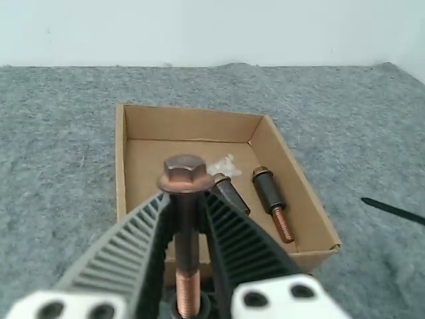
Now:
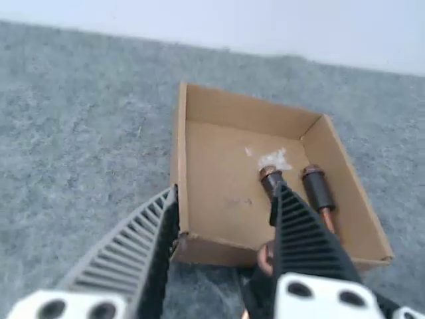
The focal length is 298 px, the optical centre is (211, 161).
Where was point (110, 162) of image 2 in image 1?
[53, 197]
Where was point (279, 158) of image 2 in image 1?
[227, 165]
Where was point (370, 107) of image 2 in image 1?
[314, 102]
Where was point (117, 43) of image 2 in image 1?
[54, 74]
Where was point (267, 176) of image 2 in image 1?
[216, 185]
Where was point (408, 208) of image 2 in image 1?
[358, 193]
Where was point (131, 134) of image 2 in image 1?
[75, 164]
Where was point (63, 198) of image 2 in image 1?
[3, 243]
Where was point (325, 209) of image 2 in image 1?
[276, 208]
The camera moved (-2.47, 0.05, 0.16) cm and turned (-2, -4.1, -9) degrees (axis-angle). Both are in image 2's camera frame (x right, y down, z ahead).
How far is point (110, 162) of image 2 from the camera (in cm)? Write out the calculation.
Match in image 1: (53, 197)
Lens distortion: small
Without the rotation = (53, 197) rotated by (2, 4.1, 9) degrees = (77, 163)
Parallax in x = 77 − 110 = -33 px
Pixels from centre = 77 − 211 = -134 px
Depth = (focal length × move right − pixels from centre × move ahead) ÷ parallax = (298 × (-2.47) − (-134) × 0.16) ÷ (-33) = (-736.06 − (-21.44)) ÷ (-33) = -714.62 ÷ (-33) = 21.7 cm
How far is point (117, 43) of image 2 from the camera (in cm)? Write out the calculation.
Match in image 1: (54, 74)
Lens distortion: small
Without the rotation = (54, 74) rotated by (2, 4.1, 9) degrees = (94, 44)
Parallax in x = 94 − 117 = -23 px
Pixels from centre = 94 − 211 = -117 px
Depth = (focal length × move right − pixels from centre × move ahead) ÷ parallax = (298 × (-2.47) − (-117) × 0.16) ÷ (-23) = (-736.06 − (-18.72)) ÷ (-23) = -717.34 ÷ (-23) = 31.2 cm
